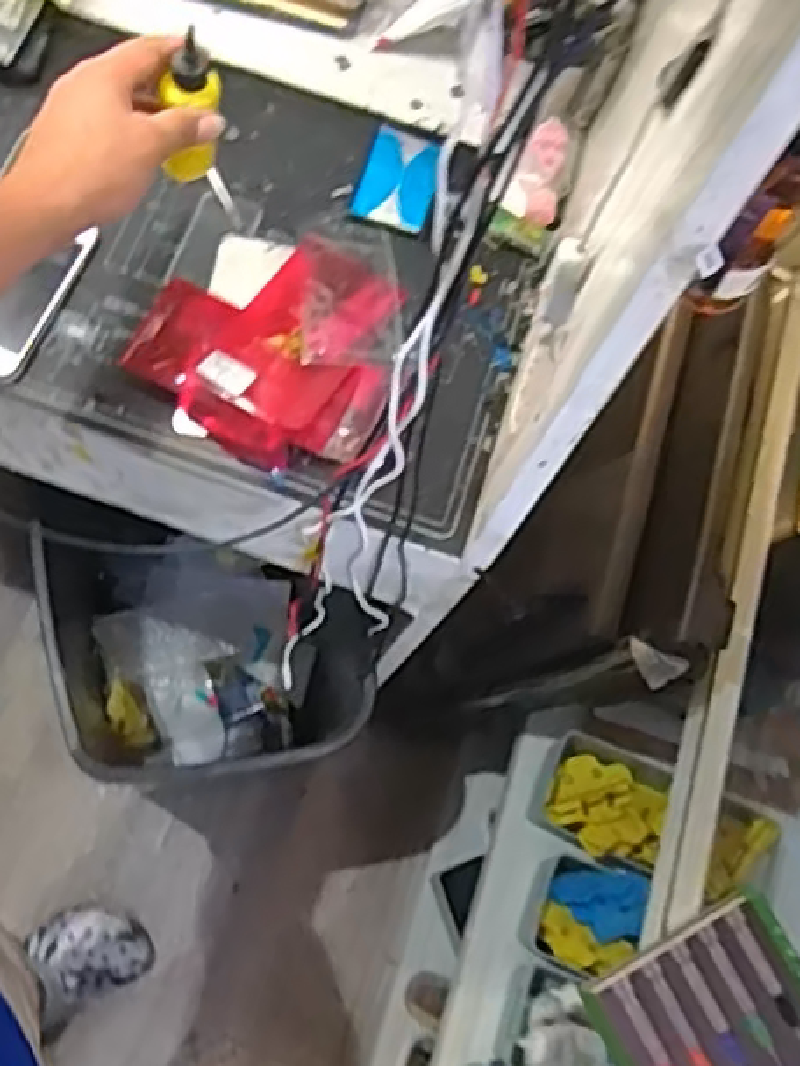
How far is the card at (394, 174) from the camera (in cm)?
73.7
